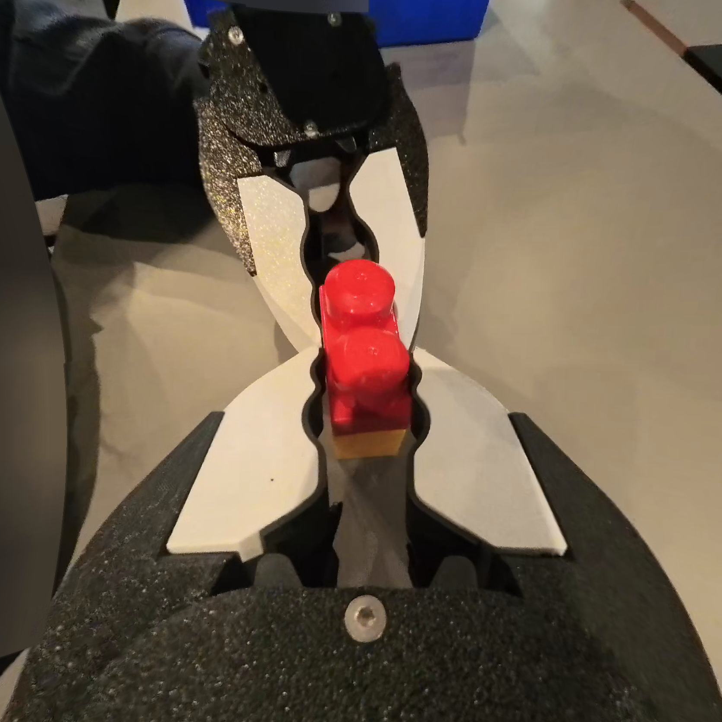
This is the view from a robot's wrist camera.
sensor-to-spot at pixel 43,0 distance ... 8.6 in.
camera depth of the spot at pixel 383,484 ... 6.7 in.
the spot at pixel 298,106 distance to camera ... 5.9 in.
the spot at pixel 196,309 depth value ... 8.6 in.
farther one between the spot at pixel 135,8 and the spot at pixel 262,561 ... The spot at pixel 135,8.
